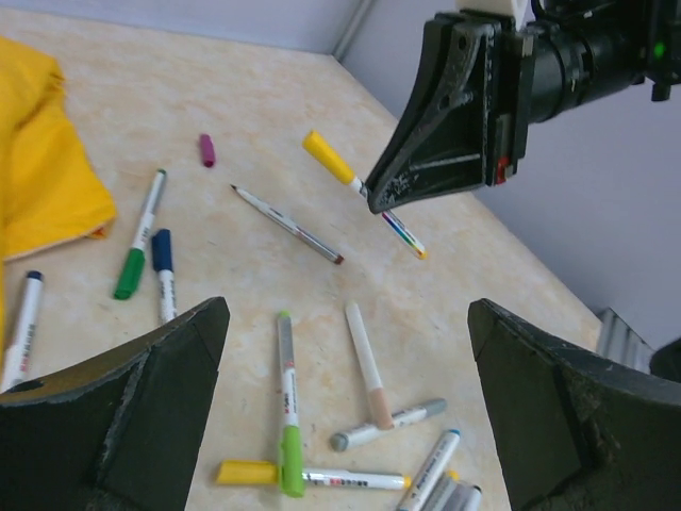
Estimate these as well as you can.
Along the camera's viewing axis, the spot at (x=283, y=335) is 12.9 in out.
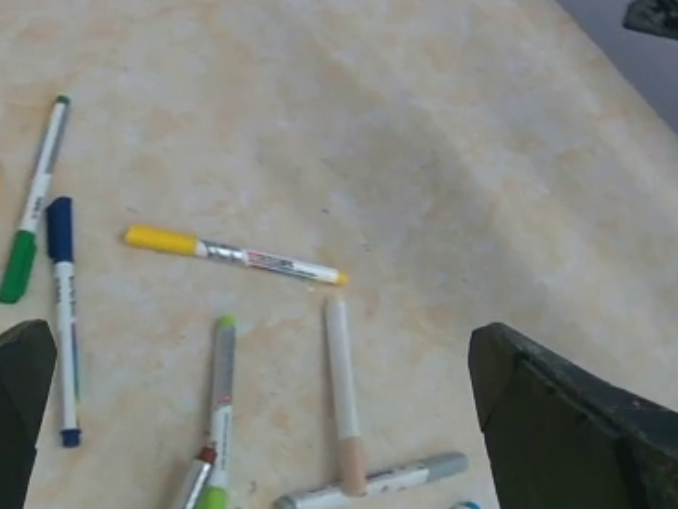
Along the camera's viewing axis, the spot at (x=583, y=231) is 23.4 in out.
